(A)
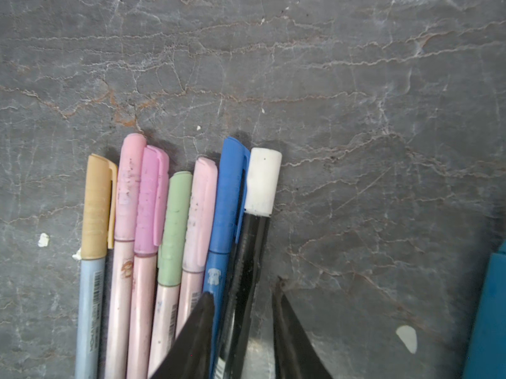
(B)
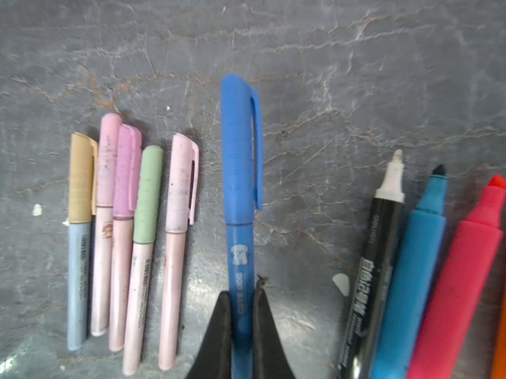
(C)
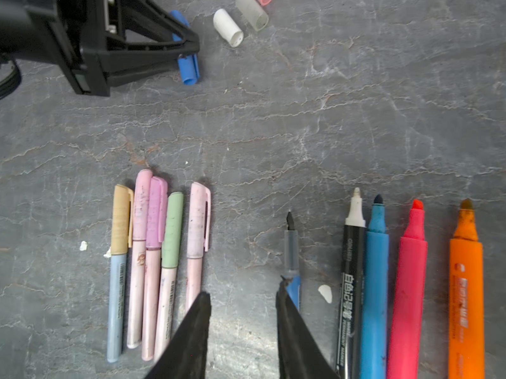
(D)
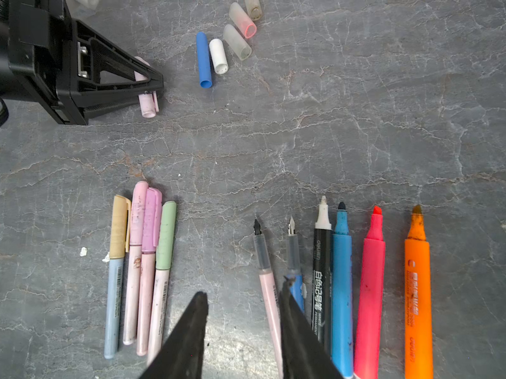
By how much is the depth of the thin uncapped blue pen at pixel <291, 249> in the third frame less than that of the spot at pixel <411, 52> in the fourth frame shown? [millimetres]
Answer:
43
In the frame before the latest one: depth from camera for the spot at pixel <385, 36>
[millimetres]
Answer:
186
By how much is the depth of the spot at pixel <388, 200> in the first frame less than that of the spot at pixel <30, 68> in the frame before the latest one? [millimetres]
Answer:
116
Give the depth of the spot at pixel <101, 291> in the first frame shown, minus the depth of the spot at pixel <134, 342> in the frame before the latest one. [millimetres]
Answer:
-48
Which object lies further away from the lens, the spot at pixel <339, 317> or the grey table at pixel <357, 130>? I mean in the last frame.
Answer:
grey table at pixel <357, 130>
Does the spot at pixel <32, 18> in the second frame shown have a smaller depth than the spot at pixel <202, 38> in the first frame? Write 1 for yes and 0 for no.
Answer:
0
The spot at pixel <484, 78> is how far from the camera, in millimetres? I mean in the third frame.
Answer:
173
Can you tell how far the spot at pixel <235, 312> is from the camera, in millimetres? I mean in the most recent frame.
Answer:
188
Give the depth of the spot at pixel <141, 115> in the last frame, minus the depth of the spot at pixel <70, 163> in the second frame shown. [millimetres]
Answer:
84
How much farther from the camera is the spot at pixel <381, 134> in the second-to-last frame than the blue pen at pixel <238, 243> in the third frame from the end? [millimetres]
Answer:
90
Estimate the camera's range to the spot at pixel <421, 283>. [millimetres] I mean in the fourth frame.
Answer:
166
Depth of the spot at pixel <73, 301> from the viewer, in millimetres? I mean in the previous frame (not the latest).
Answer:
189
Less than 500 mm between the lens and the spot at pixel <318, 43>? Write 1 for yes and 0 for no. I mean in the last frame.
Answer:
1
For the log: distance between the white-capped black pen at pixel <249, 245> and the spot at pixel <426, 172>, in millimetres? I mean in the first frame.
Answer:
97
